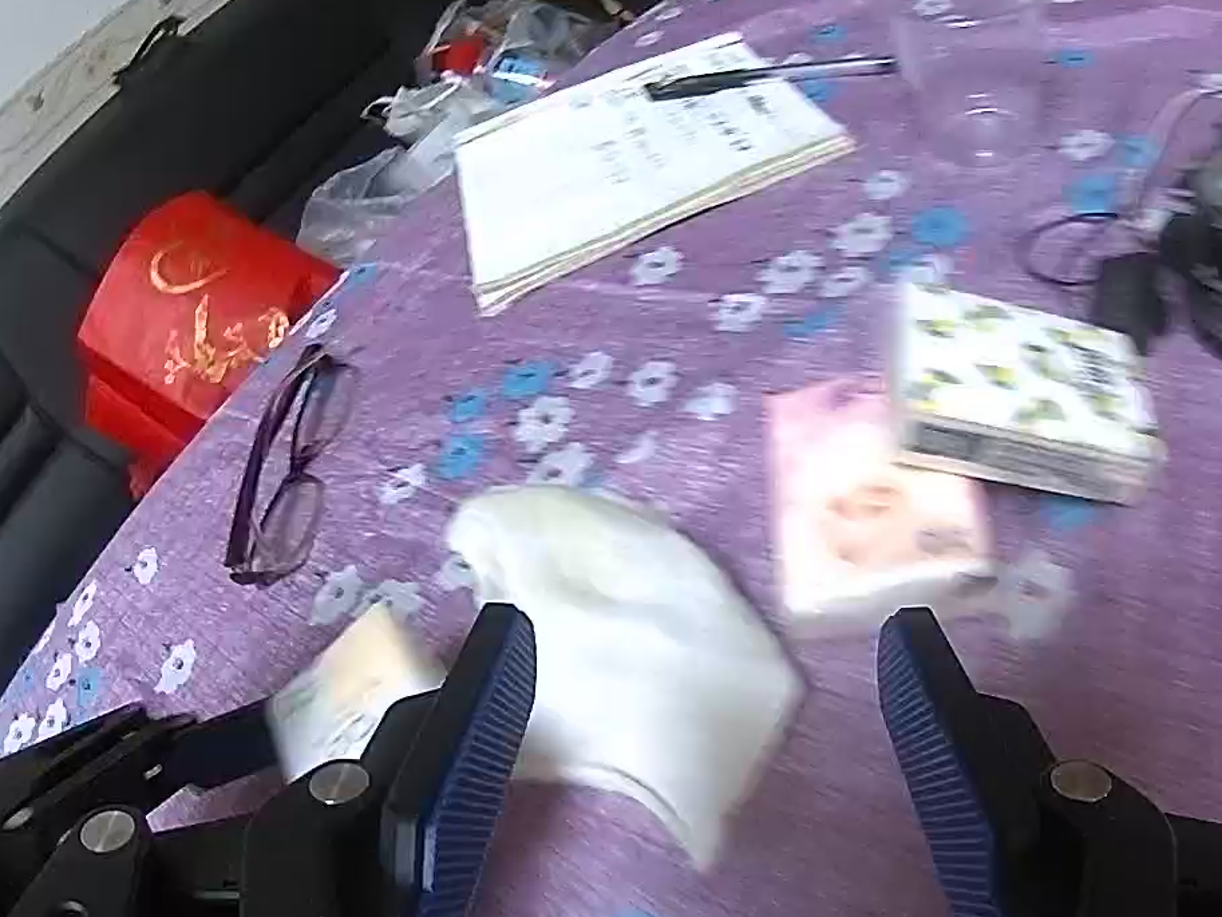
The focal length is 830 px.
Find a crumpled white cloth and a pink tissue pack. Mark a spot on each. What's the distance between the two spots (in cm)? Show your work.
Crumpled white cloth: at (637, 661), depth ≈ 19.9 cm
Pink tissue pack: at (869, 514), depth ≈ 20.3 cm
Offset in the image plane ≈ 6.9 cm
Depth offset = 20.3 - 19.9 = 0.4 cm
Straight-line distance = √(offset in the image plane² + depth offset²) = √(6.9² + 0.4²) = 6.9 cm
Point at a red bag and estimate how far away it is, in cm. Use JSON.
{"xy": [193, 307], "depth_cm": 70.5}
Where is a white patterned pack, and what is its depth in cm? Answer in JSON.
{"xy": [1024, 388], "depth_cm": 19.3}
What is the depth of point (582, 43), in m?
1.130
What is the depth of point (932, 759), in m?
0.086
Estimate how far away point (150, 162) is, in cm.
96.1
